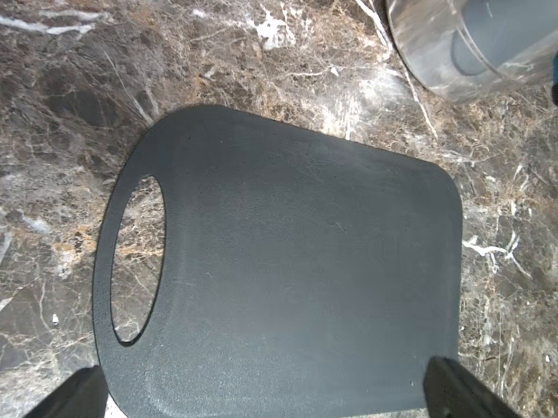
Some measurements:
1. What's the depth to the cutting board at (x=306, y=309)?
Options: 248 millimetres | 554 millimetres | 370 millimetres | 166 millimetres
248 millimetres
2. Follow the gripper's pointing line: does it get within 40 millimetres of the cutting board at (x=306, y=309)?
Options: Yes | No
No
